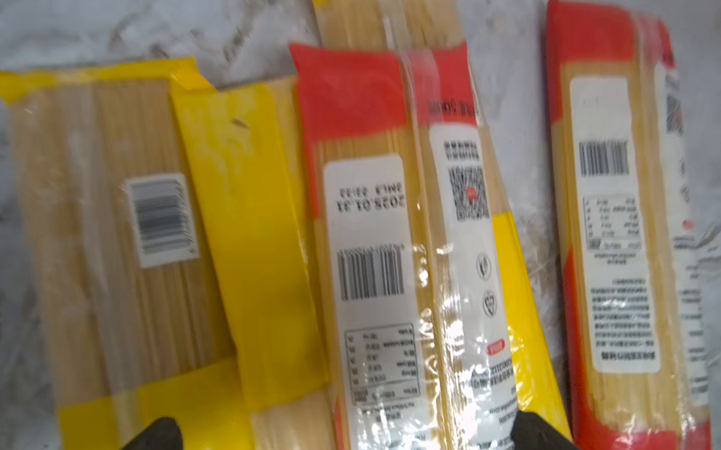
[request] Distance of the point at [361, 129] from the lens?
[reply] 0.153 m
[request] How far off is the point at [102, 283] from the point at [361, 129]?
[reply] 0.129 m
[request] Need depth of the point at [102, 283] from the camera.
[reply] 0.140 m
